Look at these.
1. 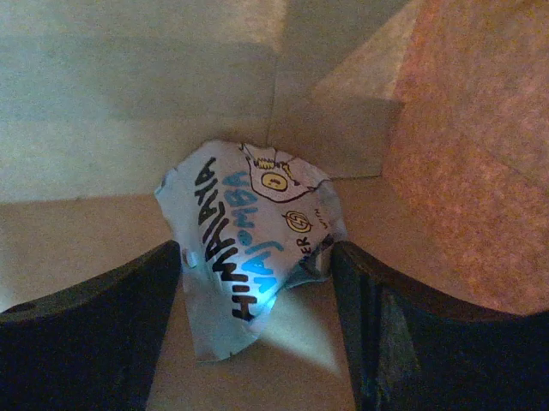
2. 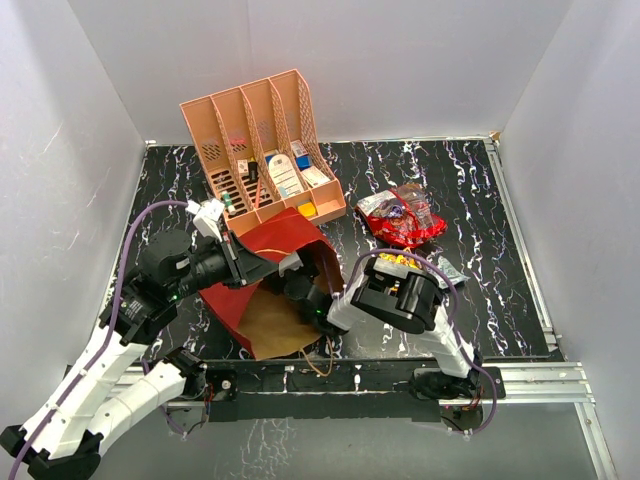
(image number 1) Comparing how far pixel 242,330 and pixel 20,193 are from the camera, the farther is pixel 20,193.
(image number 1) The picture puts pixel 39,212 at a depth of 15 centimetres.
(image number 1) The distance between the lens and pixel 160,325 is 12 centimetres.
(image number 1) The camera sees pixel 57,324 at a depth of 6 centimetres.
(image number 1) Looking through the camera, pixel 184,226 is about 14 centimetres away.
